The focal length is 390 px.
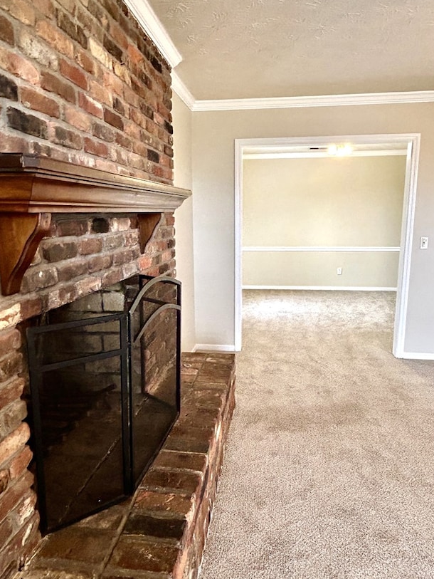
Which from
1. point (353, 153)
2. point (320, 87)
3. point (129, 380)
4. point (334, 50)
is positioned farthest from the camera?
point (353, 153)

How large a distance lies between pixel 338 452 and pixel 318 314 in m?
3.22

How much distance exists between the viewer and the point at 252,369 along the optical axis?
343 centimetres

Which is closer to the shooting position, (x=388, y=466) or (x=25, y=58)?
(x=25, y=58)

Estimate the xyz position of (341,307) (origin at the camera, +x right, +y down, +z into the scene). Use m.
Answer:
(1.84, 0.26, 5.70)

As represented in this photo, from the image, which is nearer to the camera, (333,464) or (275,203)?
(333,464)

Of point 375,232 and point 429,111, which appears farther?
point 375,232

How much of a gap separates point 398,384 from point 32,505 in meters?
2.80

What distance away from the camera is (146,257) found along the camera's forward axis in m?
2.12

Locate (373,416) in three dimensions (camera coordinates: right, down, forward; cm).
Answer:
(106, 86, 263)

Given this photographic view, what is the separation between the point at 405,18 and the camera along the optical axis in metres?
1.97

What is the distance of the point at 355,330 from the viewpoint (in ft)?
15.0

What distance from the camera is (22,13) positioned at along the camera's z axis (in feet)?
3.46

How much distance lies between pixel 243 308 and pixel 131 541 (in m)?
4.52

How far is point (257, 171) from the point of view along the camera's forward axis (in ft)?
22.1

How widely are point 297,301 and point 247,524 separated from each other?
460 centimetres

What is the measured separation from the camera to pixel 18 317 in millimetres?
1045

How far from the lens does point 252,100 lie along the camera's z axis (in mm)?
3368

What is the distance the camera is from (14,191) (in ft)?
2.75

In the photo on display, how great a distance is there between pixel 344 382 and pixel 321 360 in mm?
505

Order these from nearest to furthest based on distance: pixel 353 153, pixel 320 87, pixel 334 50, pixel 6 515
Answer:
pixel 6 515
pixel 334 50
pixel 320 87
pixel 353 153

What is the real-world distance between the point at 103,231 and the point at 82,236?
0.55 ft

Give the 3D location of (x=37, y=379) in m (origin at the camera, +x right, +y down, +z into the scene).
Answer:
(-0.51, 0.26, 1.11)
